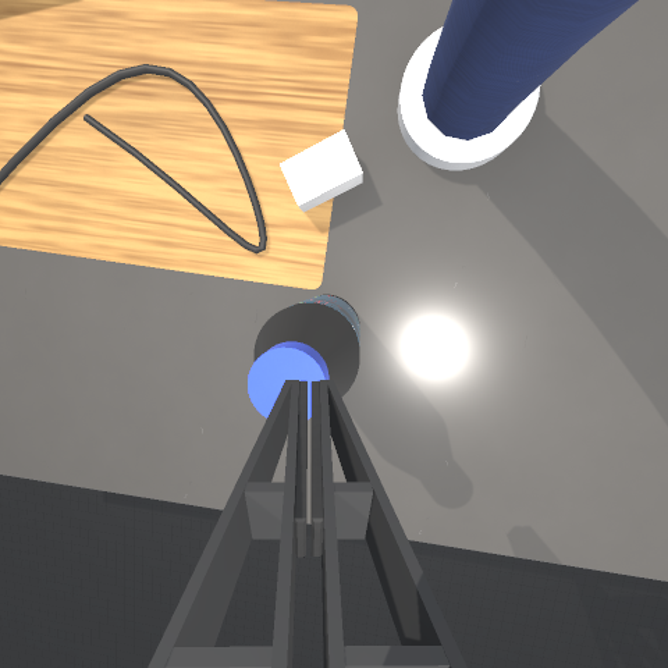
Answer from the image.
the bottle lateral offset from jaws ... Left 0.3 cm.
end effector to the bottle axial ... 4.2 cm.
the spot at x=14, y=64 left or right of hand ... Left.
